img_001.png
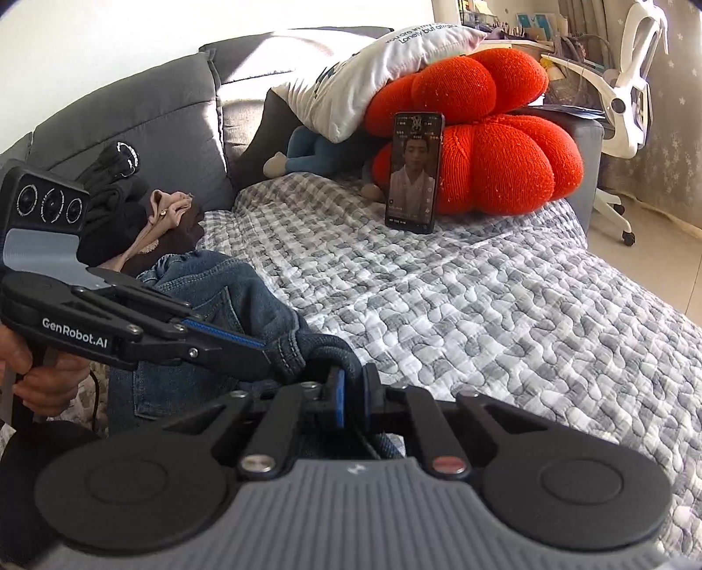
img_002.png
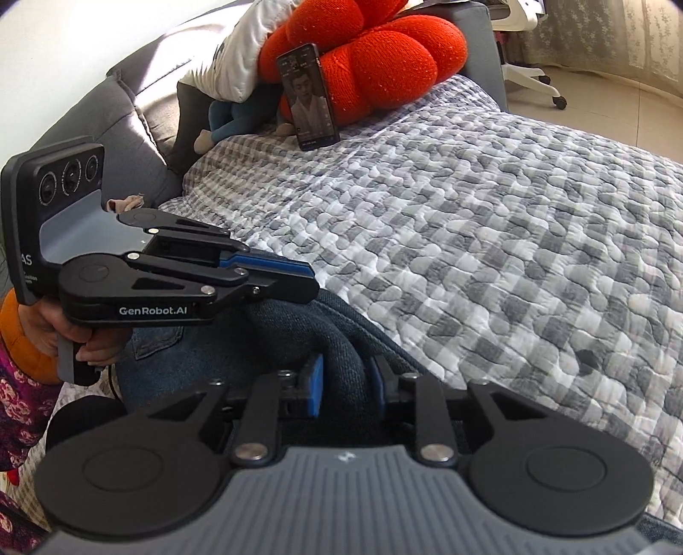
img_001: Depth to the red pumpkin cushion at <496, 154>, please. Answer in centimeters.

36.1 centimeters

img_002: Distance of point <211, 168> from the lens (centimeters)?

61.4 centimeters

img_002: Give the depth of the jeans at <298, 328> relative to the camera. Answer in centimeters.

16.0 centimeters

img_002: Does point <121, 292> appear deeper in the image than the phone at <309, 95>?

nope

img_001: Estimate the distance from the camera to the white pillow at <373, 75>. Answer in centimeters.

45.0 centimeters

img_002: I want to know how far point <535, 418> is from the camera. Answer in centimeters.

6.4 centimeters

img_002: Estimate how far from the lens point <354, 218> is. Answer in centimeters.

28.7 centimeters

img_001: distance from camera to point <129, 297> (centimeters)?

16.0 centimeters

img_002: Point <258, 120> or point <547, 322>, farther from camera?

point <258, 120>

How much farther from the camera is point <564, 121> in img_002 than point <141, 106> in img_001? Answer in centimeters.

32.0 centimeters

